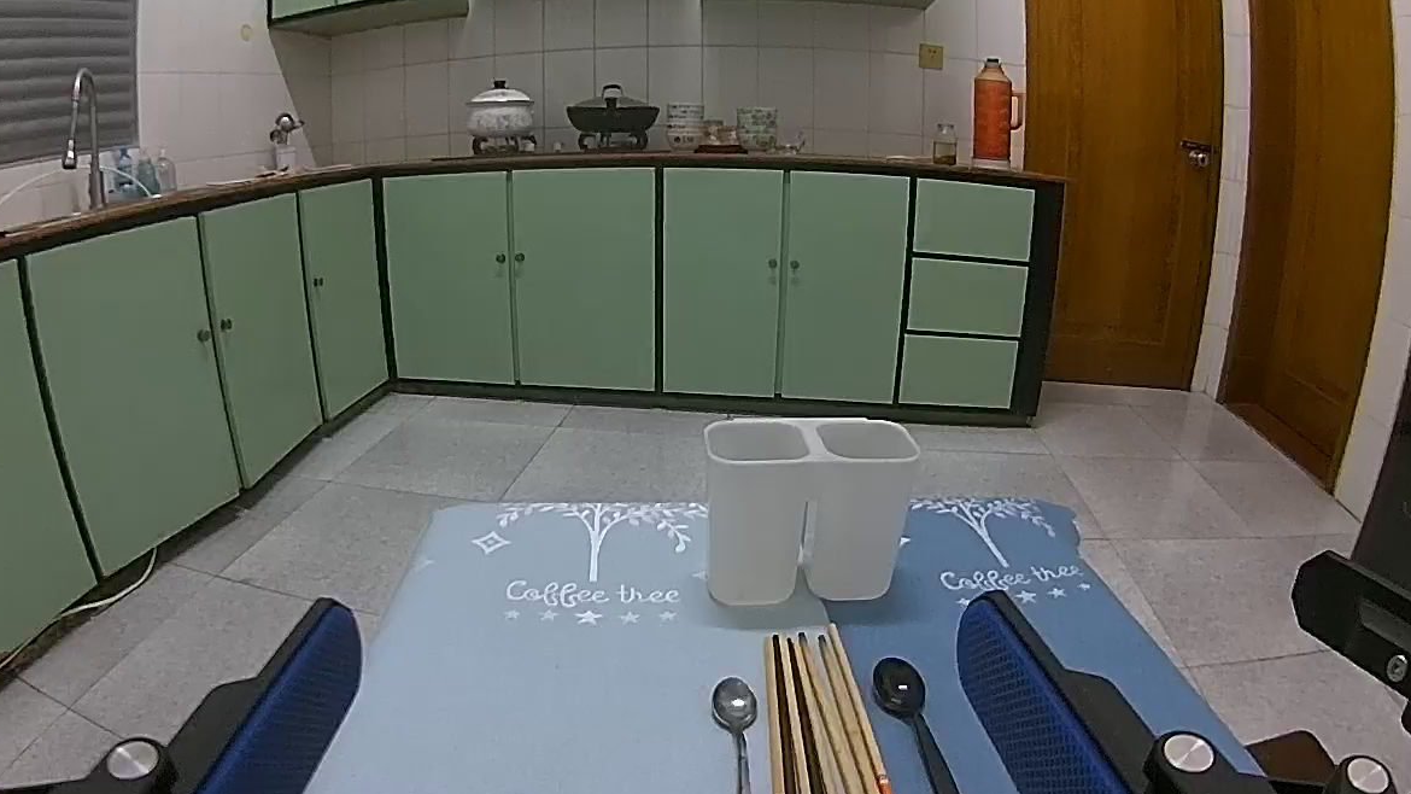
**Question:** If the camera pans right, does the faucet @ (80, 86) leave the frame earlier or later than whatever is at the centre right now?
[A] later
[B] earlier
**Answer:** B

**Question:** Does the right half of the photo contain more or less of the faucet than the left half?
[A] less
[B] more
**Answer:** A

